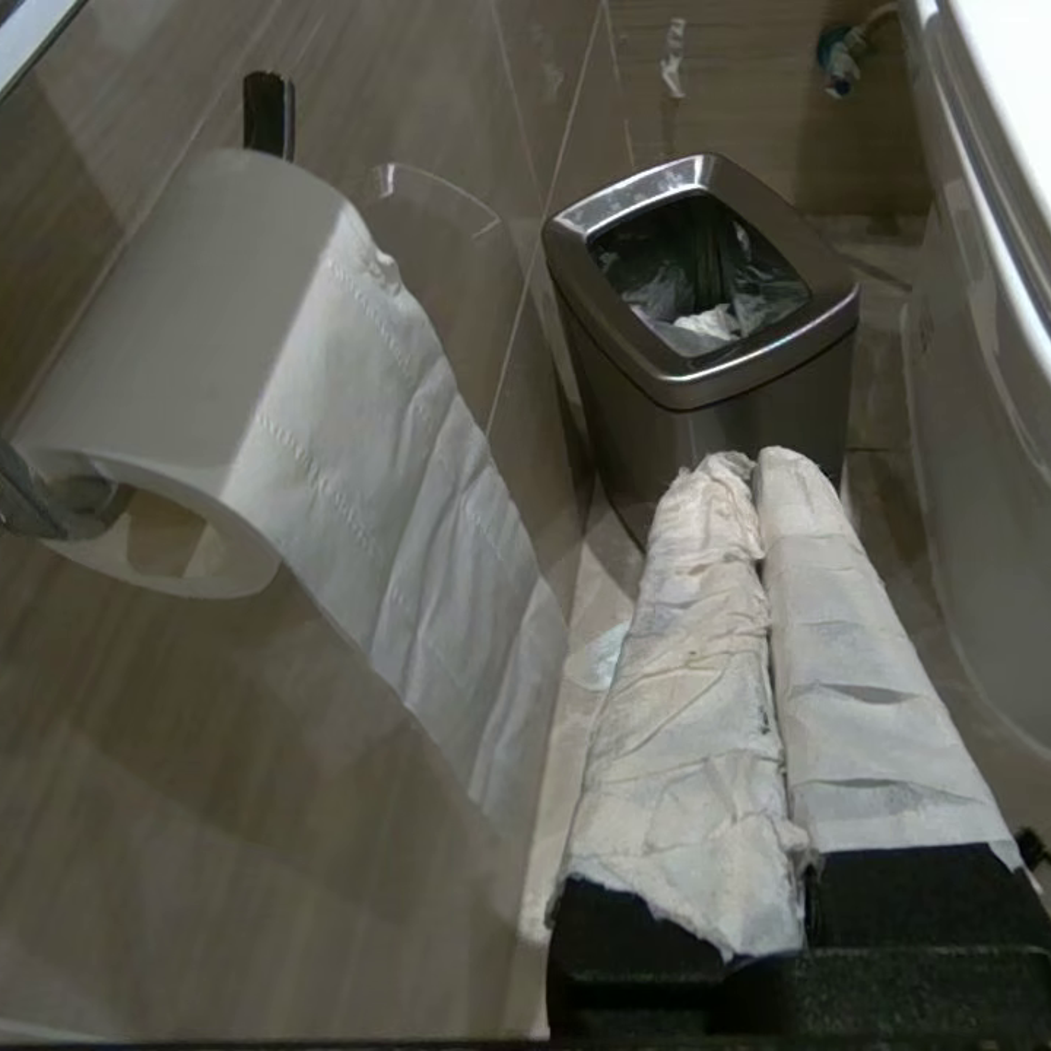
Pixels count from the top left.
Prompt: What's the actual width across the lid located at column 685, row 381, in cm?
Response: 18.6cm

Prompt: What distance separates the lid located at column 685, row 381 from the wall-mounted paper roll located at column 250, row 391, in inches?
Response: 17.2in

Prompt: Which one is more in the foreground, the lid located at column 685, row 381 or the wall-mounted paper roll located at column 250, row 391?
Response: the wall-mounted paper roll

